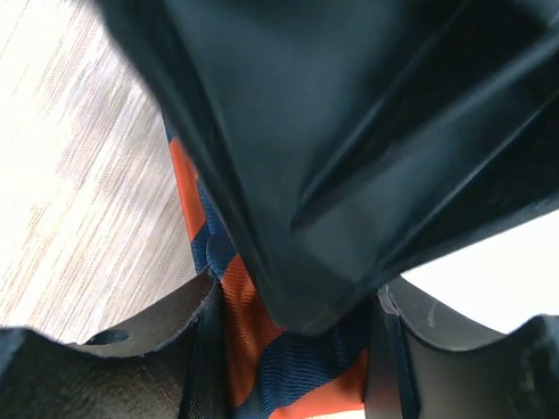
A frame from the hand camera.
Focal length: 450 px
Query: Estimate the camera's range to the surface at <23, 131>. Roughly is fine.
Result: 15cm
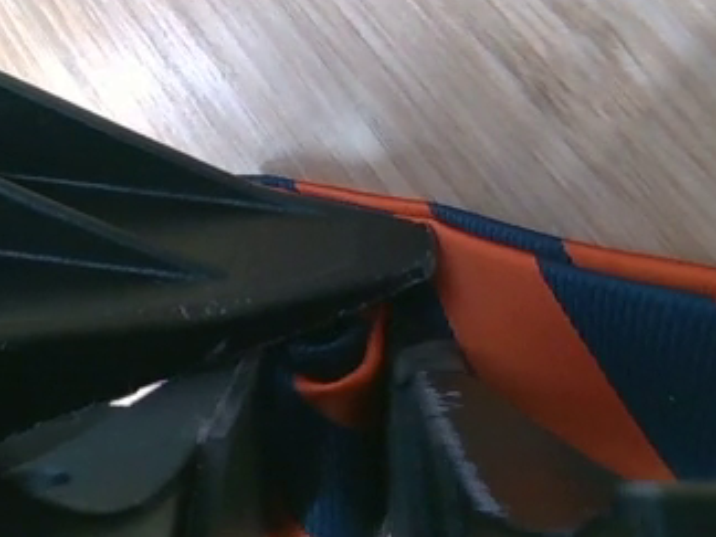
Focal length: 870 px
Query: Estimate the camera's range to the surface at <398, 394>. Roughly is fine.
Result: 12cm
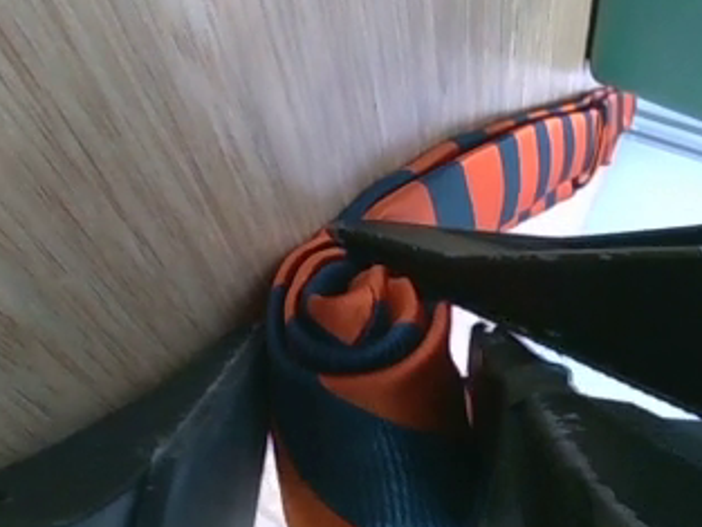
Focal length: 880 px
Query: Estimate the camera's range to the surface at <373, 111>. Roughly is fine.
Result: 17cm
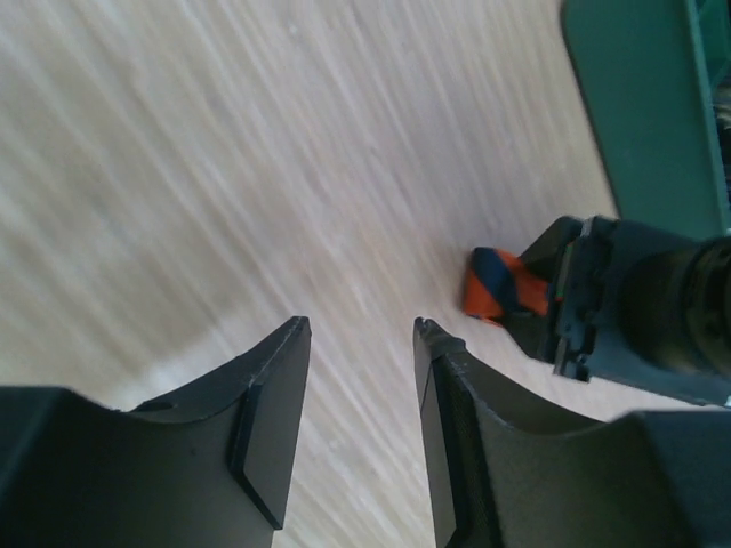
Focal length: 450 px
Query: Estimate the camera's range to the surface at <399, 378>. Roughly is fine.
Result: 26cm
